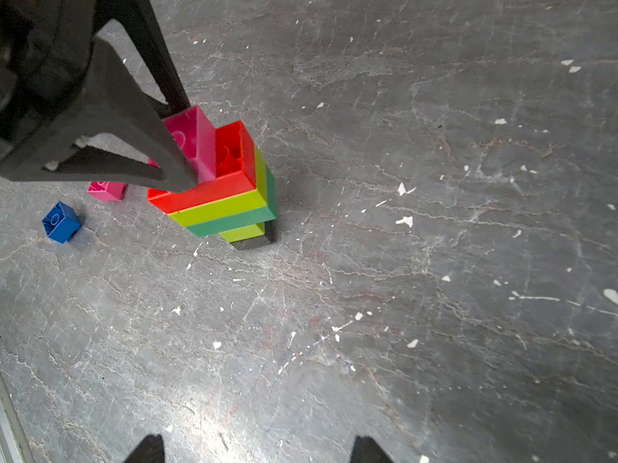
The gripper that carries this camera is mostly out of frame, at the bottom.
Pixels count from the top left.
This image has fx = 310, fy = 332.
Q1. Give the along-axis distance from the fingertip plane to the pink block at (108, 191). Report lengths in m. Number only.
A1. 0.280

Q2. how far left right up down to get on the pink block at (108, 191)
Report lengths in m. Number only. Positive means right and down.
A2. -0.172, -0.006

